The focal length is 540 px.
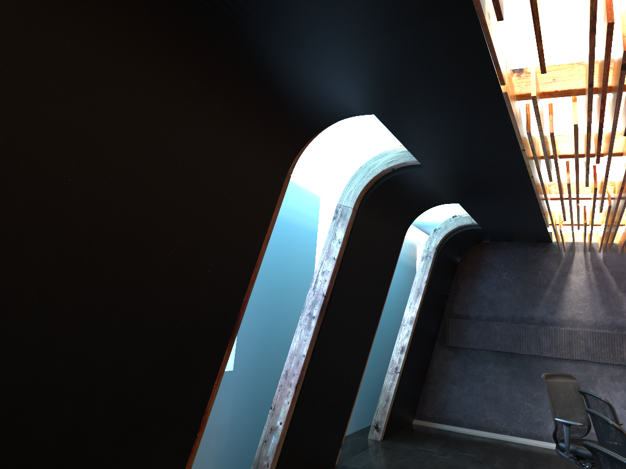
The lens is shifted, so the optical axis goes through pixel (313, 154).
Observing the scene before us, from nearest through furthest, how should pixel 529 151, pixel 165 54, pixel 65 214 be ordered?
1. pixel 65 214
2. pixel 165 54
3. pixel 529 151

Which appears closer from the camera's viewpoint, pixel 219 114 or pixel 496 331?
pixel 219 114

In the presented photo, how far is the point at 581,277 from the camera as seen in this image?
848 cm

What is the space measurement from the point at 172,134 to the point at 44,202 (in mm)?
754

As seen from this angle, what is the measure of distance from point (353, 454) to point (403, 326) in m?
1.88

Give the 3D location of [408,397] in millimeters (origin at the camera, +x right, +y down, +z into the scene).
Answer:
(1482, 3770, 8307)

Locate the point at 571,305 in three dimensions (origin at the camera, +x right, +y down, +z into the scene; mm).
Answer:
(4066, 2381, 8419)

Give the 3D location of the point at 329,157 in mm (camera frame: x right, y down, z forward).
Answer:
(213, 39, 6809)

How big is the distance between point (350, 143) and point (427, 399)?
5259 millimetres

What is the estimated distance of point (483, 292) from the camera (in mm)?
9034

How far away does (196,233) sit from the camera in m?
3.19

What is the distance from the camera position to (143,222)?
2.81 m

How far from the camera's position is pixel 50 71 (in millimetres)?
2196

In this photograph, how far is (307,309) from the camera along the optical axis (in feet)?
16.5

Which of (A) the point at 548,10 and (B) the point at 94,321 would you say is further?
(A) the point at 548,10

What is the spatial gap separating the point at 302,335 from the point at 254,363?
0.97 meters

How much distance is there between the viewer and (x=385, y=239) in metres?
5.96

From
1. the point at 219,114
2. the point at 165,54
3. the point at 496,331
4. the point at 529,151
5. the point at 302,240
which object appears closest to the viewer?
the point at 165,54

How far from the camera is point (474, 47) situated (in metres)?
2.73

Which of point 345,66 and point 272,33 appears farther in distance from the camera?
point 345,66

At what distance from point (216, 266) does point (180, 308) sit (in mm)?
348

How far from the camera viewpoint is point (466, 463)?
672cm

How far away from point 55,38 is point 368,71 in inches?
65.0
